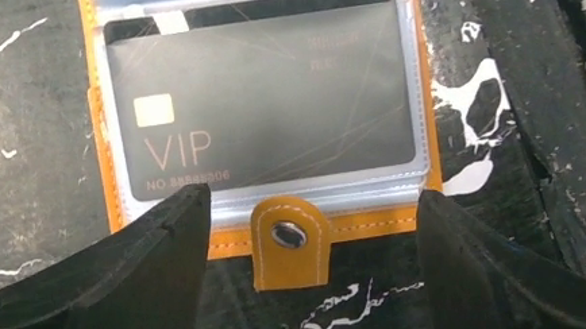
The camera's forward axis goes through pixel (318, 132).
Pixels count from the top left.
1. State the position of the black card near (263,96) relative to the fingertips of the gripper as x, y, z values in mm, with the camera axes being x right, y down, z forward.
(-14, -28, 25)
